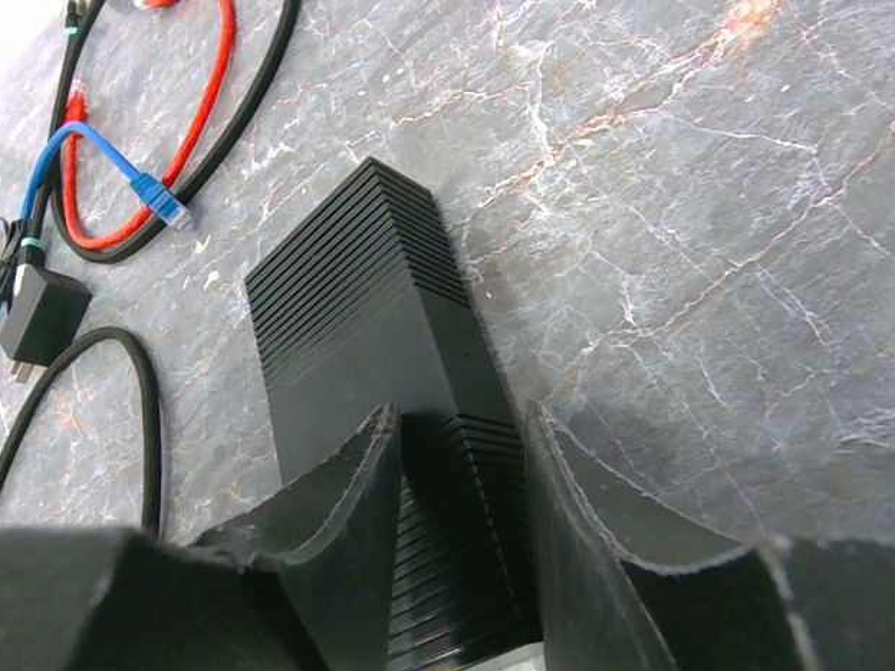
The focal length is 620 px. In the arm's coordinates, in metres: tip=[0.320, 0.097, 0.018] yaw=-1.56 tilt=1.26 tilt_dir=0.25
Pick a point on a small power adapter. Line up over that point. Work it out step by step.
Small power adapter: at (52, 301)
Spot straight below the gripper: (465, 418)
Gap right in the image: about -0.294 m
Gap up in the image: about 0.100 m
Image right, in the arm's axes = (cos(yaw), sin(yaw)) = (cos(-1.56), sin(-1.56)) = (0.011, -1.000)
Image up, in the arm's axes = (-sin(yaw), cos(yaw)) = (1.000, 0.011)
Move = gap right * image right + gap up * image up = -0.294 * (0.011, -1.000) + 0.100 * (1.000, 0.011) = (0.097, 0.295) m
Goal = tip + move = (0.320, 0.097) + (0.097, 0.295) = (0.417, 0.392) m
Distance to move = sqrt(0.097^2 + 0.295^2) = 0.311 m
Lined up to begin with (within 0.02 m)? 0.311 >= 0.02, so no
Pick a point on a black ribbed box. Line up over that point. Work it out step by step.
Black ribbed box: at (364, 319)
Spot straight below the gripper: (465, 418)
Gap right in the image: about -0.033 m
Gap up in the image: about 0.031 m
Image right, in the arm's axes = (cos(yaw), sin(yaw)) = (cos(-1.56), sin(-1.56)) = (0.011, -1.000)
Image up, in the arm's axes = (-sin(yaw), cos(yaw)) = (1.000, 0.011)
Move = gap right * image right + gap up * image up = -0.033 * (0.011, -1.000) + 0.031 * (1.000, 0.011) = (0.031, 0.033) m
Goal = tip + move = (0.320, 0.097) + (0.031, 0.033) = (0.351, 0.130) m
Distance to move = sqrt(0.031^2 + 0.033^2) = 0.045 m
Lined up to begin with (within 0.02 m)? 0.045 >= 0.02, so no
